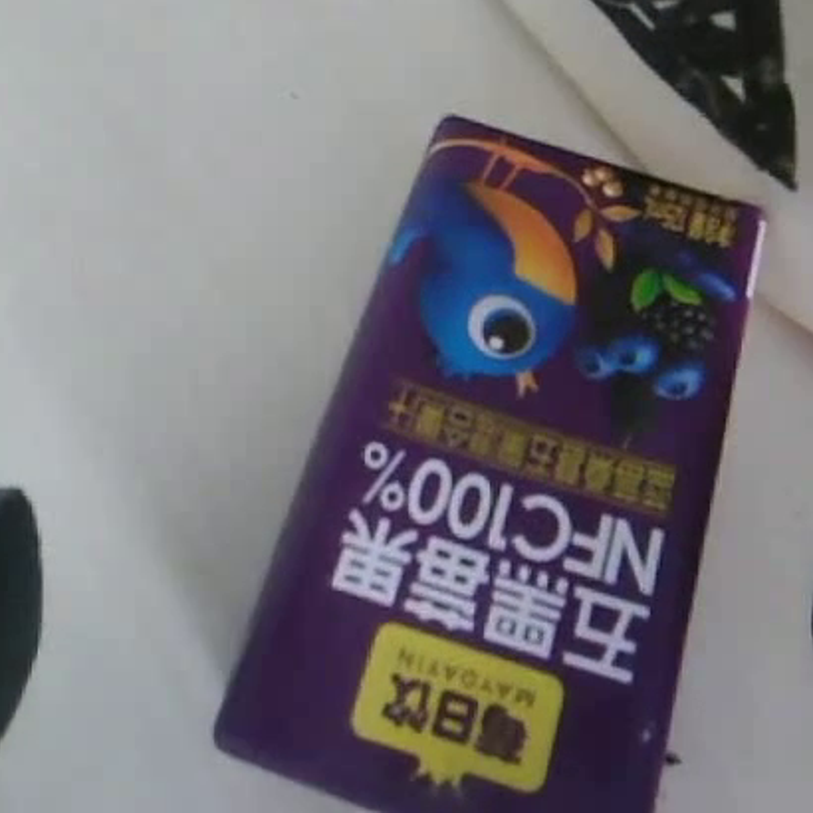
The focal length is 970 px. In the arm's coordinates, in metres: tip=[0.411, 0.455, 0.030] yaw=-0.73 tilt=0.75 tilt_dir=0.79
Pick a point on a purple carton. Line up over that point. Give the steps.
Purple carton: at (512, 476)
Spot straight below the gripper: (443, 554)
Gap right in the image ≈ 0.008 m
Gap up in the image ≈ 0.008 m
Image right, in the arm's axes = (cos(yaw), sin(yaw)) = (cos(-0.73), sin(-0.73)) = (0.745, -0.667)
Image up, in the arm's axes = (-sin(yaw), cos(yaw)) = (0.667, 0.745)
Move = gap right × image right + gap up × image up = 0.008 × (0.745, -0.667) + 0.008 × (0.667, 0.745) = (0.011, 0.001) m
Goal = tip + move = (0.411, 0.455) + (0.011, 0.001) = (0.422, 0.456) m
Length of the move = √(0.011² + 0.001²) = 0.011 m
Already lined up (within 0.02 m)? 0.011 < 0.02, so yes
